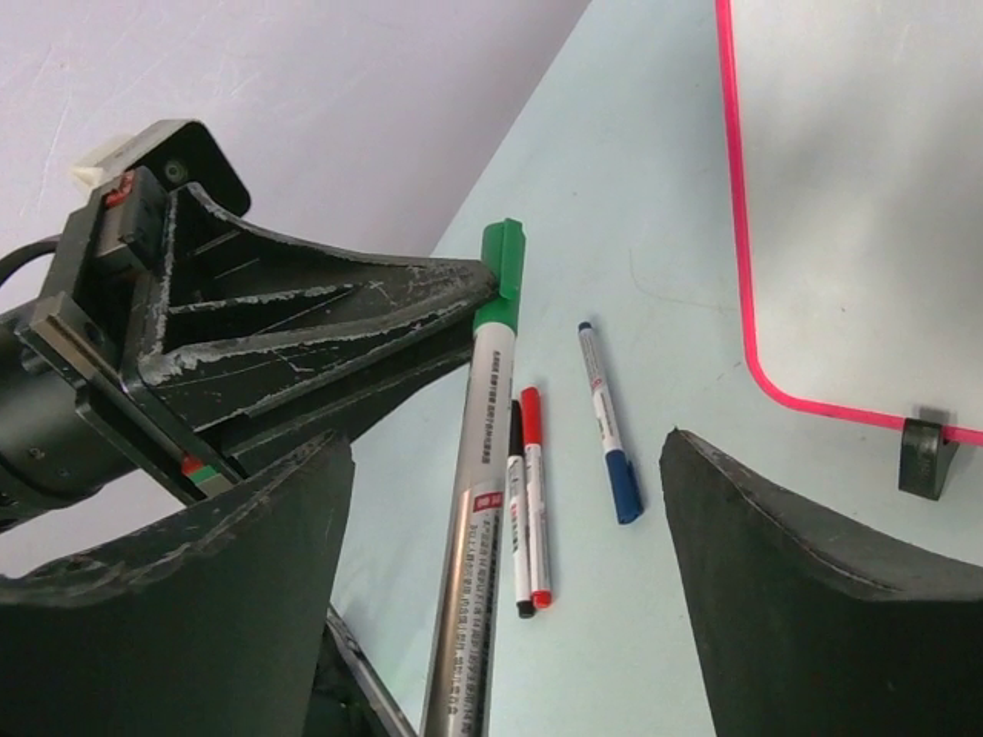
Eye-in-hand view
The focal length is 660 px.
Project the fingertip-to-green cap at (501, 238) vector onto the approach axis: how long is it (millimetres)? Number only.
56
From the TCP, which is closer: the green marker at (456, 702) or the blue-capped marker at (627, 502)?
green marker
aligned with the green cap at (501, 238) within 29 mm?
Yep.
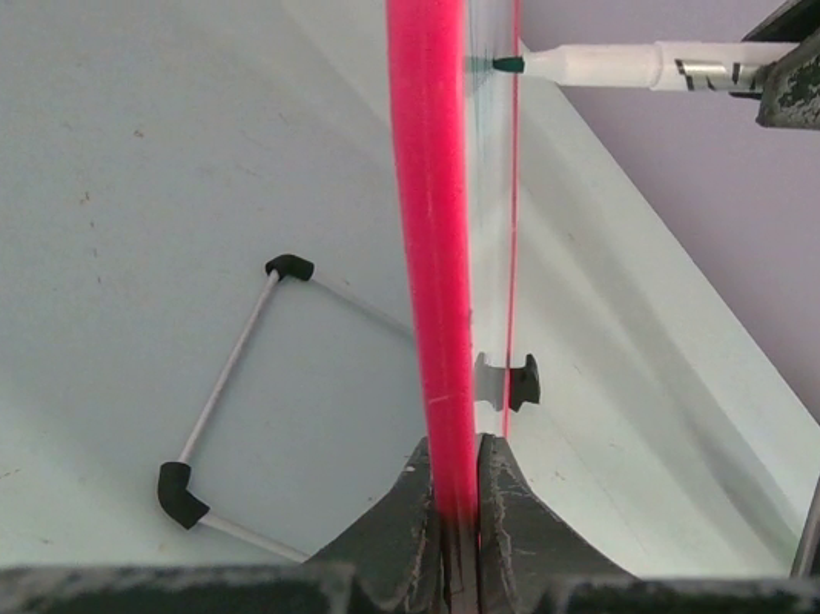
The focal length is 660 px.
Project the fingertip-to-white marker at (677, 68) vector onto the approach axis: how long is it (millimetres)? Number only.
56
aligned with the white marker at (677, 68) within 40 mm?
Nope.
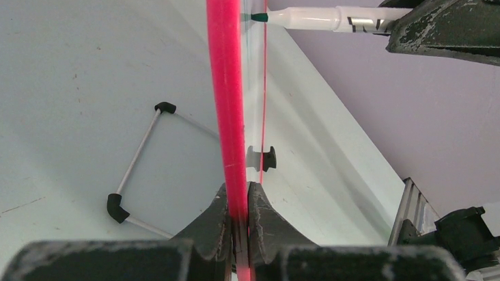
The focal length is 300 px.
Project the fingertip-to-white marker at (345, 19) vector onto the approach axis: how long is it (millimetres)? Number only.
37
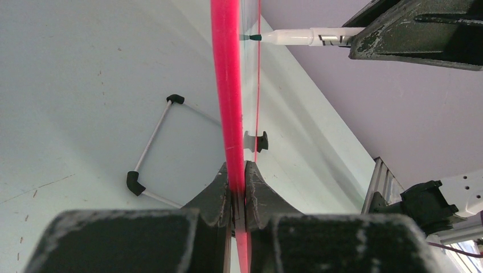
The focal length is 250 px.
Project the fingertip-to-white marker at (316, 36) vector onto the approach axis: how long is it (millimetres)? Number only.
48
